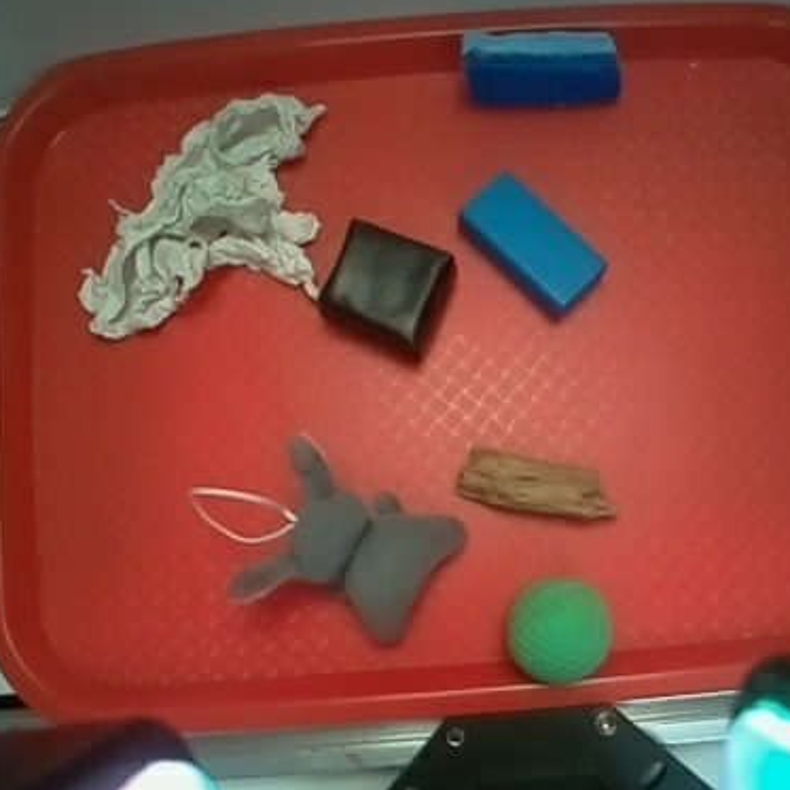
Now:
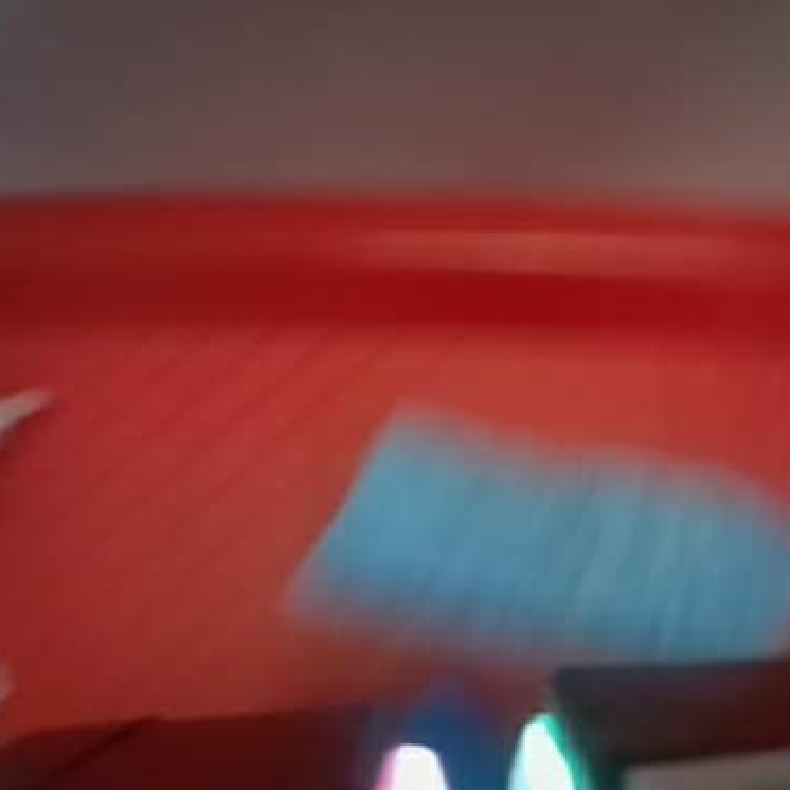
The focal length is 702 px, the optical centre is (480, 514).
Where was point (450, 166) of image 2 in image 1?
out of view
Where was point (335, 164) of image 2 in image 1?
out of view
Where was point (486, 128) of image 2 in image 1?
out of view
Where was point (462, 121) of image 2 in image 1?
out of view
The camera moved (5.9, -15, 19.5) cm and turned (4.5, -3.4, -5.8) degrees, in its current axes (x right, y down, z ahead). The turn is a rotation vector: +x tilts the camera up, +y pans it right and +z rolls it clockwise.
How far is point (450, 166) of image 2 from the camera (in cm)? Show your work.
Match in image 1: out of view, so can't triangulate
Depth ≈ 13.7 cm
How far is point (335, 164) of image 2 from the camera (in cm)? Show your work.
Match in image 1: out of view, so can't triangulate
Depth ≈ 13.8 cm
